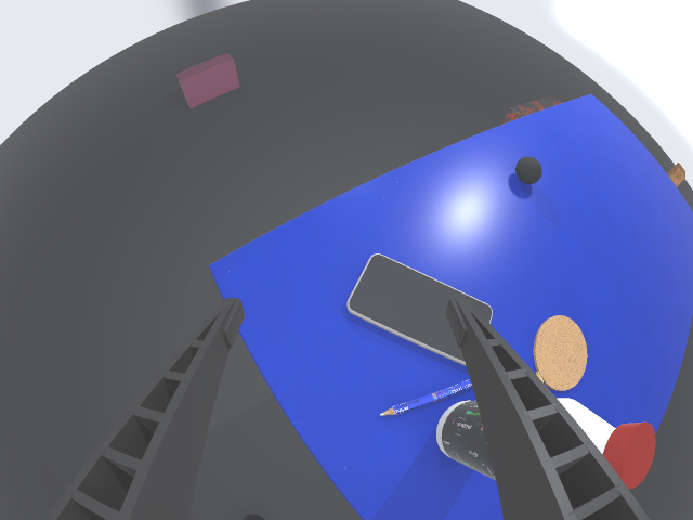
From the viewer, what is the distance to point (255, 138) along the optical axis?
1.292 meters

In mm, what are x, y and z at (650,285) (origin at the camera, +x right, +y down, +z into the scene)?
(545, 46, 305)

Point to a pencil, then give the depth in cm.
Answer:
(428, 399), 23.8 cm

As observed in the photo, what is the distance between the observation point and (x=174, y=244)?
1.023 meters

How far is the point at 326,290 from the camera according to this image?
0.954 ft

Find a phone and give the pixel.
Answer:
[409,304]

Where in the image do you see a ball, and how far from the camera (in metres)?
[528, 170], 0.341 metres

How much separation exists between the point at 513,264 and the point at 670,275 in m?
0.467

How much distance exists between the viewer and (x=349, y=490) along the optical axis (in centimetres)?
20.5

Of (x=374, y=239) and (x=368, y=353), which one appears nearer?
(x=368, y=353)

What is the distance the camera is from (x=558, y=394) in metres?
0.242

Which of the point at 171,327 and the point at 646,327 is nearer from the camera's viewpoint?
the point at 646,327

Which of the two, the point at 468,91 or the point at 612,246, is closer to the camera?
the point at 612,246

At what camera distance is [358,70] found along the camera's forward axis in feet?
5.321

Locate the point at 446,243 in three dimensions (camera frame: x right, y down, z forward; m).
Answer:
(0.117, -0.020, 0.320)

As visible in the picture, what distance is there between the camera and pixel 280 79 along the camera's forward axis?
61.19 inches

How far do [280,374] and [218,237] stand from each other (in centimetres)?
92.3

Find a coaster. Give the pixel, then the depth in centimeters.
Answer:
[560, 353], 25.9 centimeters

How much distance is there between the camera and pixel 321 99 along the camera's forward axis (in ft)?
4.755

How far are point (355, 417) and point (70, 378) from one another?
1323mm

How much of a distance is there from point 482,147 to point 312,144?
1018 millimetres
